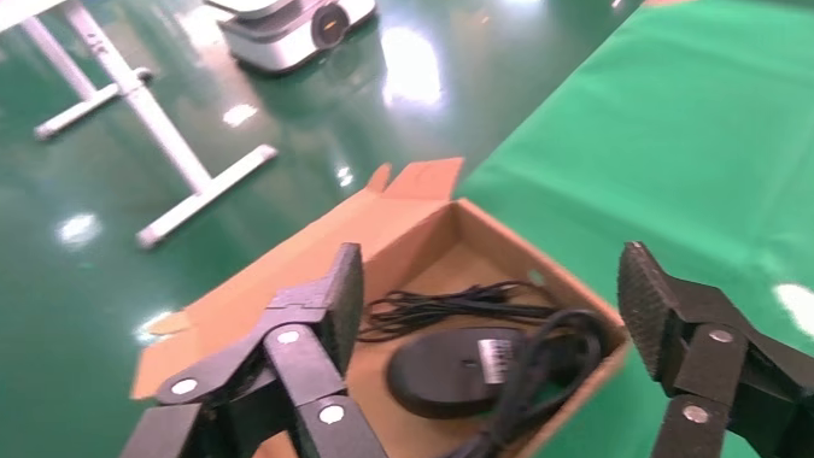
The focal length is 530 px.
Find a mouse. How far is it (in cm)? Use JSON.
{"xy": [450, 371], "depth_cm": 36.4}
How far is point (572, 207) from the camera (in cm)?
47.5
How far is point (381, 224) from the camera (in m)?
0.469
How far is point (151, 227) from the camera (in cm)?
161.8
